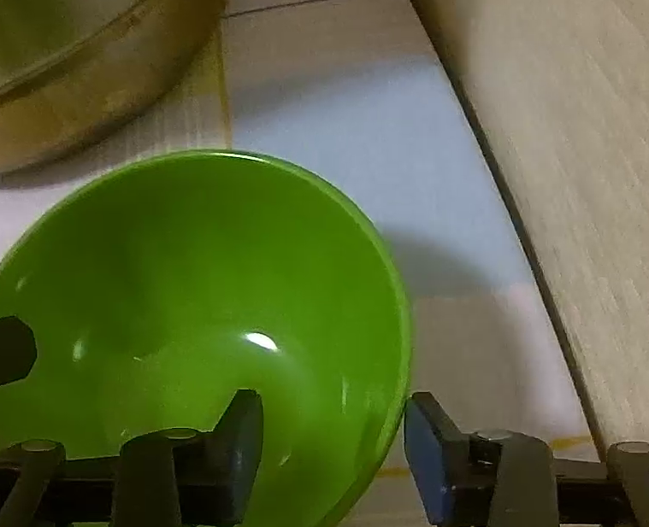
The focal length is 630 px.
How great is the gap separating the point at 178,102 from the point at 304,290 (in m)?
0.19

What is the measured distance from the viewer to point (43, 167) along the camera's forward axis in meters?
0.35

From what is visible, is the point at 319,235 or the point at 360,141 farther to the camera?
the point at 360,141

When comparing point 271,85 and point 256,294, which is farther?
point 271,85

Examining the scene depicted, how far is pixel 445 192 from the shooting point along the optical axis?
0.992ft

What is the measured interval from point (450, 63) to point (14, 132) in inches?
9.93

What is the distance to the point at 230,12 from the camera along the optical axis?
0.40 metres

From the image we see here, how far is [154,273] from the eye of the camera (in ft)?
0.81

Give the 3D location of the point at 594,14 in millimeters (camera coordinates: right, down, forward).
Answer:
(87, -80, 180)

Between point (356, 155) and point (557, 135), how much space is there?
0.370 ft

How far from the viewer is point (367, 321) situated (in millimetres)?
192

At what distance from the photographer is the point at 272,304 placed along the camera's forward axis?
0.24 metres

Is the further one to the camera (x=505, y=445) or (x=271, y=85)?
(x=271, y=85)

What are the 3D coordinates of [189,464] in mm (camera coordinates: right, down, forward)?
(-21, 31, 94)

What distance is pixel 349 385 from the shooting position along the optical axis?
0.20 m

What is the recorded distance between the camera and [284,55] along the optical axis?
0.37 m

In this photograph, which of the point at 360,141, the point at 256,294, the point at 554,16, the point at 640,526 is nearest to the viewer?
the point at 640,526

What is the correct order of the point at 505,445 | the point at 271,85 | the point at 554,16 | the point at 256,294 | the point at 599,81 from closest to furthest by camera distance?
1. the point at 505,445
2. the point at 599,81
3. the point at 554,16
4. the point at 256,294
5. the point at 271,85

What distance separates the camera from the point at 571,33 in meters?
0.20

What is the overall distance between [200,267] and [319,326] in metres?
0.06

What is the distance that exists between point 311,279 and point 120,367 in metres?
0.09

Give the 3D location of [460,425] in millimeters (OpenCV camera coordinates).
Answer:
(53, 64, 242)

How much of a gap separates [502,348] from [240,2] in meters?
0.29
